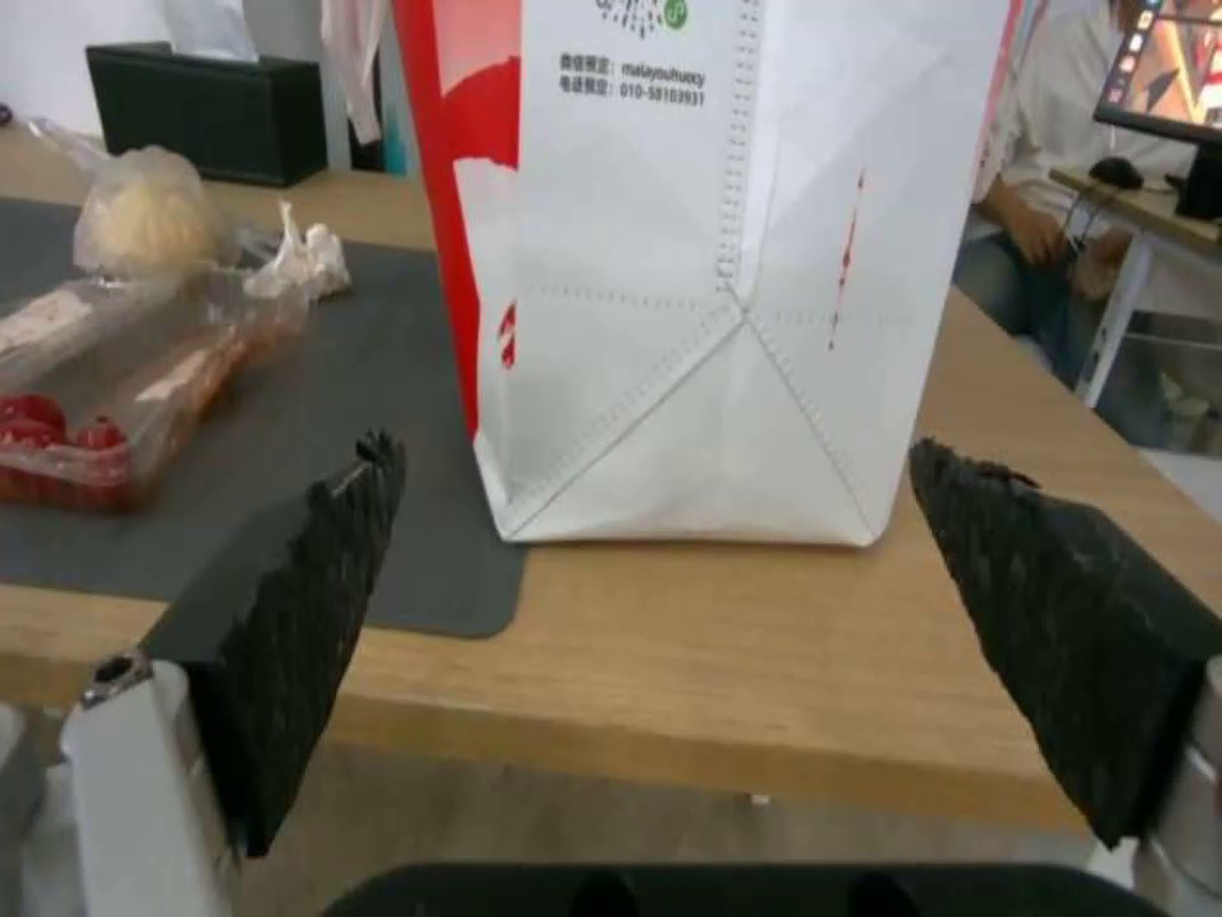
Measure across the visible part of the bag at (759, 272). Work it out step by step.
Actual span: about 23.5 cm
Opposite edges: (442, 272), (950, 272)
Span in the image = 950 - 442 = 508 px
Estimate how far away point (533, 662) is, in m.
0.25
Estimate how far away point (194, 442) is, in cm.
33.7
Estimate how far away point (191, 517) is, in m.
0.30
